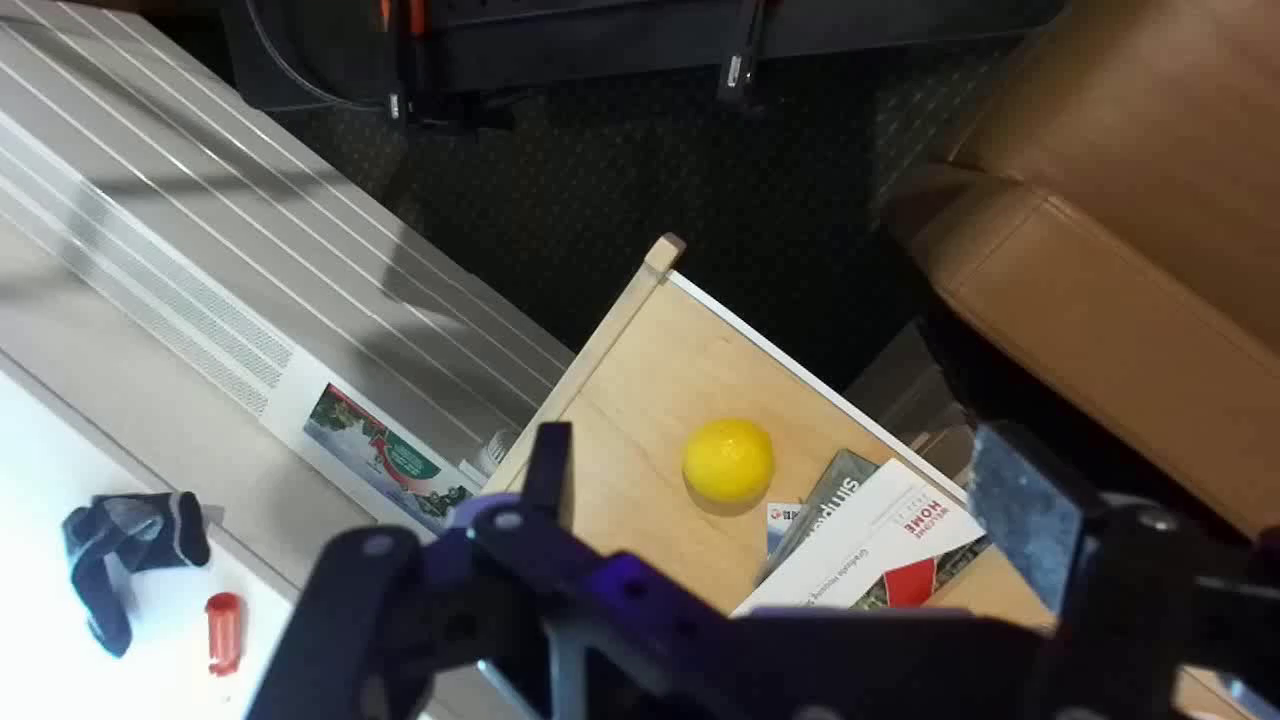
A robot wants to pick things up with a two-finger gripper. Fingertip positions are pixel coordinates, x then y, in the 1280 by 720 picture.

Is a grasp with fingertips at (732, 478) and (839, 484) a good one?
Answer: No

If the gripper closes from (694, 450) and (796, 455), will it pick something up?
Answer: No

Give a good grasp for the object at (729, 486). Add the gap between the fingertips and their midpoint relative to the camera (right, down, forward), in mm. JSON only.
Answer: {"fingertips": [[679, 439], [782, 473]], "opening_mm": 90, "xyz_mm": [73, 77, 615]}

